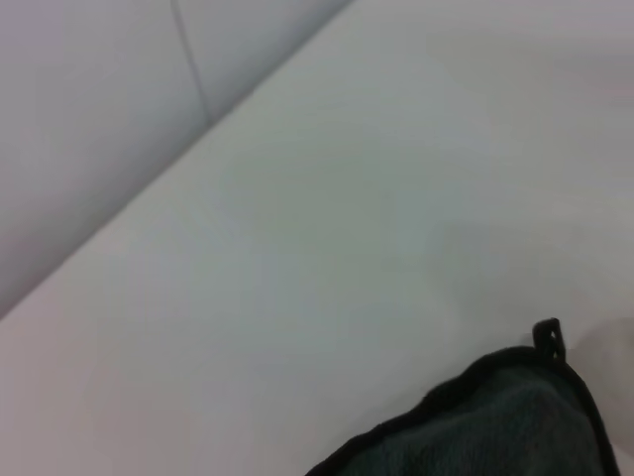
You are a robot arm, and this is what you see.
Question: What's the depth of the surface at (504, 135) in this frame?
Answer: approx. 37.0 centimeters

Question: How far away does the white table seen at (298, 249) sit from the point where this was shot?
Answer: approx. 33.1 centimeters

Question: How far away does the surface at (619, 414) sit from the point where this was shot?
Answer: approx. 24.9 centimeters

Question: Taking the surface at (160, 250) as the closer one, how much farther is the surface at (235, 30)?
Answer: approx. 8.6 centimeters

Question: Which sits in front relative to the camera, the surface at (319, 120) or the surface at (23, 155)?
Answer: the surface at (23, 155)

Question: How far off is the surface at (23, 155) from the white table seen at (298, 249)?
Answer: approx. 16.0 centimeters

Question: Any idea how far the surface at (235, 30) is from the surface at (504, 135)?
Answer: approx. 20.1 centimeters

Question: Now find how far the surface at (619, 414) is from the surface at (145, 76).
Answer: approx. 31.8 centimeters

